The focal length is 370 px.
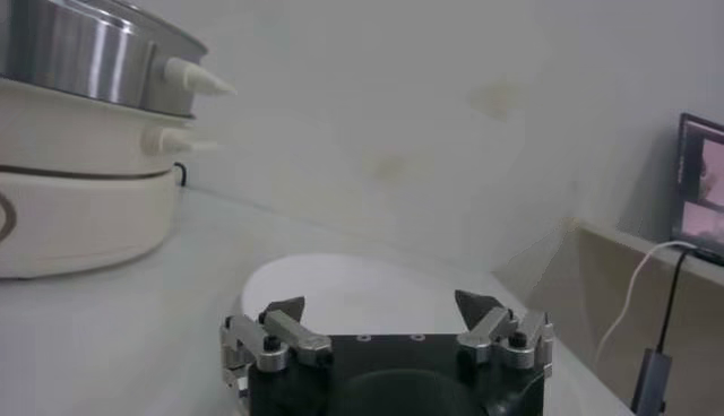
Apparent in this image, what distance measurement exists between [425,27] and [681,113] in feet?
1.72

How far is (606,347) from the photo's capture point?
0.67 meters

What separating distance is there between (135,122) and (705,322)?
2.664 feet

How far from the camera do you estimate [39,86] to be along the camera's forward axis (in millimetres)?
242

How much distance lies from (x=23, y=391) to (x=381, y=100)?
606mm

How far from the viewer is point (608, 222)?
74.8 cm

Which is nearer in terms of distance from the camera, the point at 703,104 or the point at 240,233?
the point at 240,233

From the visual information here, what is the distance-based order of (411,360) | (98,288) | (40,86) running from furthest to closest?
(98,288) > (40,86) > (411,360)

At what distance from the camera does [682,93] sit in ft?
2.32

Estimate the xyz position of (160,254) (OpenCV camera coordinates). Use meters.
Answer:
(-0.223, 0.044, 0.404)

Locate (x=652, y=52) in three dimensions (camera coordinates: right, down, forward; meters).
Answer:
(0.537, -0.303, 0.689)

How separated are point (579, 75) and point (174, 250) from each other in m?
0.74

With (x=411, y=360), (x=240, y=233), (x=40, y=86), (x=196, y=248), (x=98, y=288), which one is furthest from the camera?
(x=240, y=233)

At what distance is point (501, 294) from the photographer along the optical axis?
2.120 ft

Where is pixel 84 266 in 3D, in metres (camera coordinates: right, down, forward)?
(-0.237, 0.043, 0.311)

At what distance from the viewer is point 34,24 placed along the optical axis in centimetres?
23.8

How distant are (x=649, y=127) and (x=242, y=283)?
2.604 ft

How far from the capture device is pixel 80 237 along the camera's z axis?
299mm

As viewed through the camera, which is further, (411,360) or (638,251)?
(638,251)

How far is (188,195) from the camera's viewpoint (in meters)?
0.65

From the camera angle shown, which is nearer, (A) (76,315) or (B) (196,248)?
(A) (76,315)

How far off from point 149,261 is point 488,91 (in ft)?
1.99

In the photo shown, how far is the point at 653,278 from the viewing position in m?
0.56
